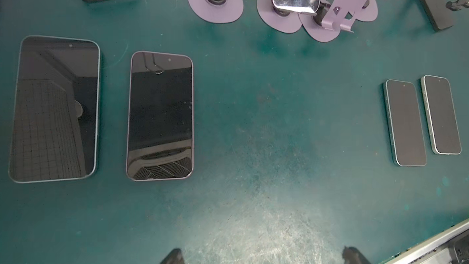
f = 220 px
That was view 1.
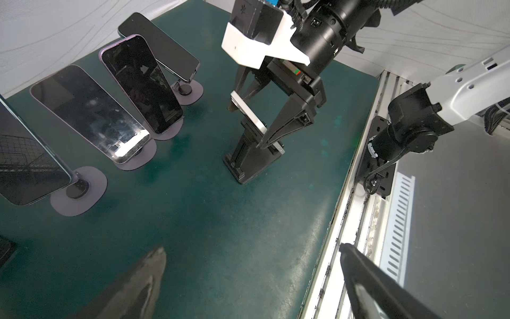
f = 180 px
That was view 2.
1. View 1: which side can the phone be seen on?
left
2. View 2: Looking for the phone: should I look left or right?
left
